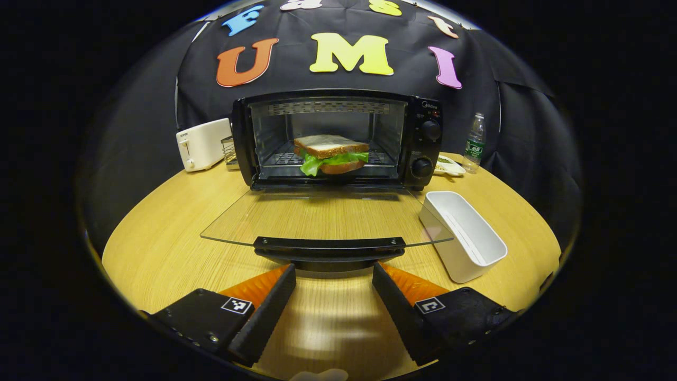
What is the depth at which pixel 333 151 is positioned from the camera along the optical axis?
235 millimetres

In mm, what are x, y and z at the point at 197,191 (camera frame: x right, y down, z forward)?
(-320, -7, 293)

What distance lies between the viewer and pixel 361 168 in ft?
0.904

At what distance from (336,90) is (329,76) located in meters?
0.428

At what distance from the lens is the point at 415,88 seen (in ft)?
1.587

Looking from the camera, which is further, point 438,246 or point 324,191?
point 324,191

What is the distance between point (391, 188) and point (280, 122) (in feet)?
0.942

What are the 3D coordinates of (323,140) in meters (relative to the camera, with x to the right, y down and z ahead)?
(-0.022, -0.106, 0.276)

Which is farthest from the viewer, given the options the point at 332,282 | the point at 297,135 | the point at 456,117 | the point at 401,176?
the point at 456,117

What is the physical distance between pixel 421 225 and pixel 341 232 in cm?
11.6

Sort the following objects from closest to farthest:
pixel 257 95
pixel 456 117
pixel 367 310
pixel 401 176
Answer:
1. pixel 367 310
2. pixel 257 95
3. pixel 401 176
4. pixel 456 117

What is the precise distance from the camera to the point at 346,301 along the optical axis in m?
0.128

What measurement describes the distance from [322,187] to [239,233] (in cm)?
15.3

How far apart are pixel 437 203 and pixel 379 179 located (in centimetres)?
10.4

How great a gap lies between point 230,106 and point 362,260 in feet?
2.434

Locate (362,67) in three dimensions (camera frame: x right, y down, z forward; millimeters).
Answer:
(98, -531, 448)

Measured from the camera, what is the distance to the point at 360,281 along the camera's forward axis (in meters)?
0.150

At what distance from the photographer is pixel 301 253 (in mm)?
134

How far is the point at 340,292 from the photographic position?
0.138m

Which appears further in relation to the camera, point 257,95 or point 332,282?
point 257,95

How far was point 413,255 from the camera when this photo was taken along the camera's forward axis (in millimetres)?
174

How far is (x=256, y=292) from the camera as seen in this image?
0.276ft

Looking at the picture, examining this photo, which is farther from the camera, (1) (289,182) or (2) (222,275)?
(1) (289,182)
